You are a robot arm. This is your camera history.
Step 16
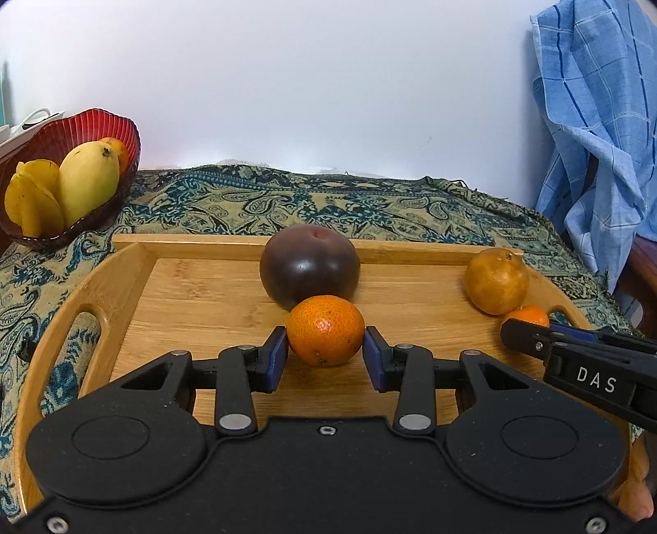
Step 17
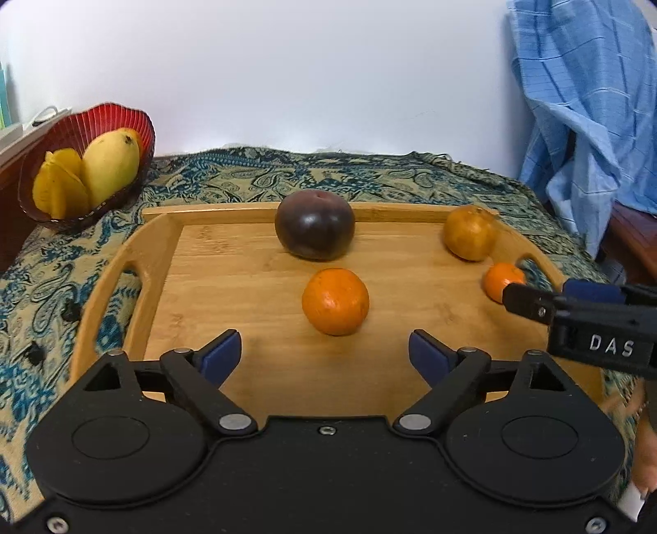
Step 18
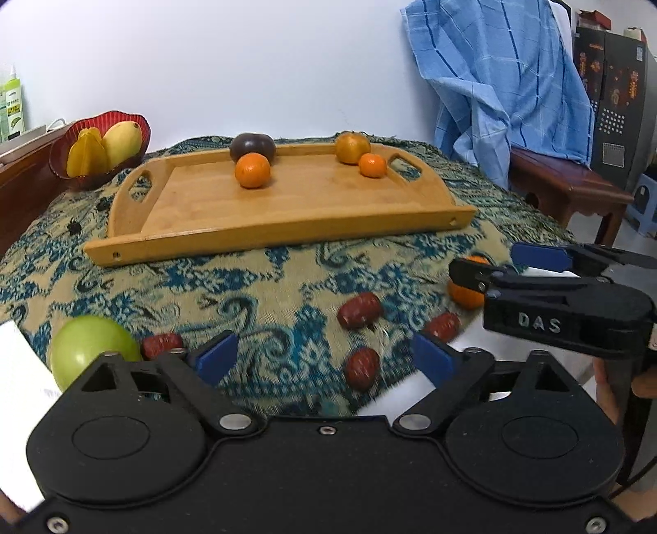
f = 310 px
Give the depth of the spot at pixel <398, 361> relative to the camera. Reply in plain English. 188 millimetres, roughly.
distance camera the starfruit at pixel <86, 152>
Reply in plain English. Depth: 364 millimetres.
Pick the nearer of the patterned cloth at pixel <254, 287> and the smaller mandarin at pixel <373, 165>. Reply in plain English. It looks like the patterned cloth is nearer.
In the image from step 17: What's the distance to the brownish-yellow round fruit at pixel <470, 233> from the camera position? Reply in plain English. I'd estimate 244 millimetres.
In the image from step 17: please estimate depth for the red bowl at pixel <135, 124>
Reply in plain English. It's 346 millimetres away.
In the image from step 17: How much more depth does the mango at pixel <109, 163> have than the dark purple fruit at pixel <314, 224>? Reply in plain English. By about 42 millimetres.
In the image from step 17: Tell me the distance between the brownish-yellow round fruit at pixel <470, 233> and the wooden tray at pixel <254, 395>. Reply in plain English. My estimate is 211 millimetres.
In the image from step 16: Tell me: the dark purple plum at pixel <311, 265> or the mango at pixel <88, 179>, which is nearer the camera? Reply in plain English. The dark purple plum, I think.
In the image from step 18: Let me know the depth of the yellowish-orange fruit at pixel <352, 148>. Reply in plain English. I'd estimate 410 millimetres.
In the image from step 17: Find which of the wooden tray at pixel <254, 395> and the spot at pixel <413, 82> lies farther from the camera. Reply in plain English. That's the spot at pixel <413, 82>.
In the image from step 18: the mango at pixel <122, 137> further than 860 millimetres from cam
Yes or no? No.
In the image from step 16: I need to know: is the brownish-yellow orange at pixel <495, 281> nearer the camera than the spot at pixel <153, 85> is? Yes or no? Yes.
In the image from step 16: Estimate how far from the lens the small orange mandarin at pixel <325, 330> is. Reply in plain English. I'd estimate 133 millimetres.
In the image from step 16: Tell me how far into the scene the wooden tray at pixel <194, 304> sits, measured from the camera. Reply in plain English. Estimated at 193 millimetres.
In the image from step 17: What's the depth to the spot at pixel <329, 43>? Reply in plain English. The camera is 433 millimetres from the spot at pixel <329, 43>.
